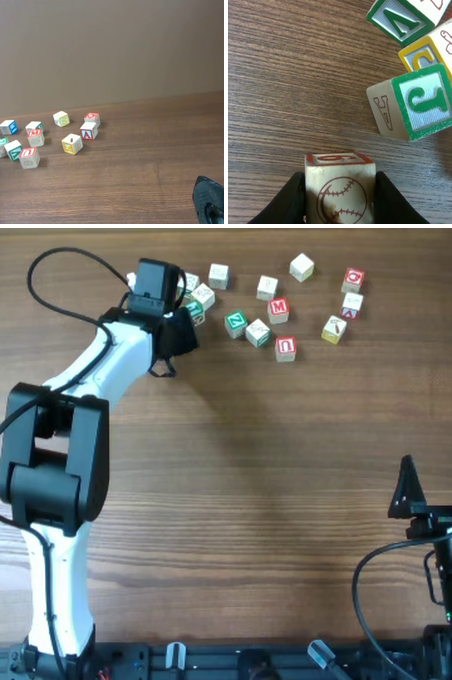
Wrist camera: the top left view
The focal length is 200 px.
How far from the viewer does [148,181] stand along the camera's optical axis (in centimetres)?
33.4

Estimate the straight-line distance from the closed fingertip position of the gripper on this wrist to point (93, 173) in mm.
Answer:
282

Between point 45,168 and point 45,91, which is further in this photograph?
point 45,91

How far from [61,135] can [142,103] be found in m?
0.255

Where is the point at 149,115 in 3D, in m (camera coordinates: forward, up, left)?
(0.535, -0.009, -0.097)

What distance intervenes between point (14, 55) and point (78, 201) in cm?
45.4

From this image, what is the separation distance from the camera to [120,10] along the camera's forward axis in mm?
520

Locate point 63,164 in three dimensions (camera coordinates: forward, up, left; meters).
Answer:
(0.397, -0.104, 0.098)

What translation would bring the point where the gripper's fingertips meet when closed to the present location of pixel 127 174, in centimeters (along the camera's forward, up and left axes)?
(25.9, -7.4, -3.3)

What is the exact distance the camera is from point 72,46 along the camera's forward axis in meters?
0.554

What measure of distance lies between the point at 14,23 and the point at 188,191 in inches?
22.12

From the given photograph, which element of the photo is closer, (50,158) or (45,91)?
(50,158)

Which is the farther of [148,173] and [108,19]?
[108,19]

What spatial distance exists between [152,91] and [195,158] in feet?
0.944

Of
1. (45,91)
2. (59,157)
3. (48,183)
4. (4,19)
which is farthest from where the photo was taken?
(45,91)

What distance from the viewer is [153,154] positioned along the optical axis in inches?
15.62

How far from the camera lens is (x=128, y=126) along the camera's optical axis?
1.634 ft

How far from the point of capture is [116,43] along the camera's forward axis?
0.555m

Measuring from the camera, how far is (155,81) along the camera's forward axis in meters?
0.606

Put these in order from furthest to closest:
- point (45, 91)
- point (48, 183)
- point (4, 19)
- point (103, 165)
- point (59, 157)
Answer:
1. point (45, 91)
2. point (4, 19)
3. point (59, 157)
4. point (103, 165)
5. point (48, 183)

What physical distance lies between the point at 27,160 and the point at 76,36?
0.347m

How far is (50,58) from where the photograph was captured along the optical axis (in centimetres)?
56.7

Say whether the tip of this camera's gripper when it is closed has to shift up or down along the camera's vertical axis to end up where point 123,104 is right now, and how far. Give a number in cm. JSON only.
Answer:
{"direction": "up", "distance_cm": 5.8}

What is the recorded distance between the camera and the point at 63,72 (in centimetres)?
58.7

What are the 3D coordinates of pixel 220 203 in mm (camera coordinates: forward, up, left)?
(78, -34, -40)

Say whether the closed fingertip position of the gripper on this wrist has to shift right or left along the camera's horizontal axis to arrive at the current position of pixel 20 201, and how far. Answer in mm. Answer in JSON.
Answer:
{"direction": "left", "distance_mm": 144}

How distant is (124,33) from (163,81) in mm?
178
